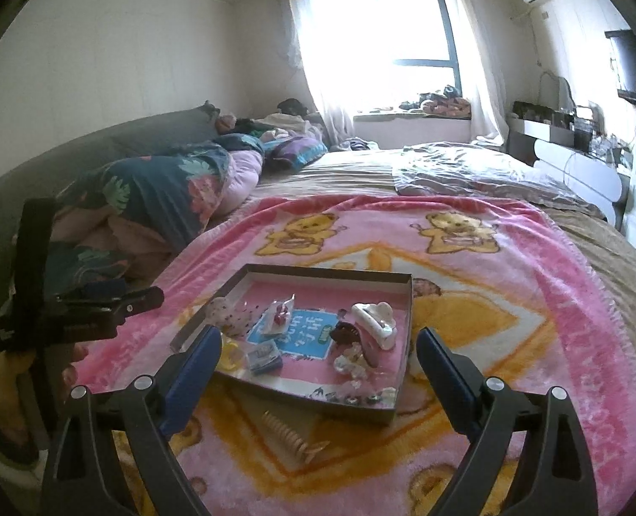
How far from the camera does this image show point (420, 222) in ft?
1.946

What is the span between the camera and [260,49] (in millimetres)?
2244

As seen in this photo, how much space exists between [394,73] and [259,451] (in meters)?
3.410

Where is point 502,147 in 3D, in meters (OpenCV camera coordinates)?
(1.808, -1.088, 1.910)

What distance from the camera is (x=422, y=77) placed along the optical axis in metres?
2.425

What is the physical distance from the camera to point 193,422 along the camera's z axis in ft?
0.777

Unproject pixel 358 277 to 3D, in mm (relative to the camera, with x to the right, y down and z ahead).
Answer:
(65, 31, 411)

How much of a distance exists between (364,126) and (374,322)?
272.5 cm

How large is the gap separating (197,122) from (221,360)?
6.763 feet

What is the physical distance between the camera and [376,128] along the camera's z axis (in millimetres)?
2513

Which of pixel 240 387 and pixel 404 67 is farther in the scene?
pixel 404 67

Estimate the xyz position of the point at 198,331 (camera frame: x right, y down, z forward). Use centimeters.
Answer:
(-18.2, 11.2, 35.4)

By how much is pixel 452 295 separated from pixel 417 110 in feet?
8.815

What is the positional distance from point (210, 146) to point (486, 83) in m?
2.543

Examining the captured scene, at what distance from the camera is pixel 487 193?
678 mm

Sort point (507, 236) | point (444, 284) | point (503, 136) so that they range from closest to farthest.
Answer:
point (444, 284) < point (507, 236) < point (503, 136)

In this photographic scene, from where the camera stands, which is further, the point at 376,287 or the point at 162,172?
the point at 162,172

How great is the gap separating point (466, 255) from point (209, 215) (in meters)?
0.644

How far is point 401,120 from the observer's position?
2393mm

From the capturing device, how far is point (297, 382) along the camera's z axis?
11.14 inches

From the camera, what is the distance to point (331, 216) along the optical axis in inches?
27.39

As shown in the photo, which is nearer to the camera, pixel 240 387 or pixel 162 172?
pixel 240 387

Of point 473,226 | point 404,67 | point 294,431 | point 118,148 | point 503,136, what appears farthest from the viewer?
point 404,67
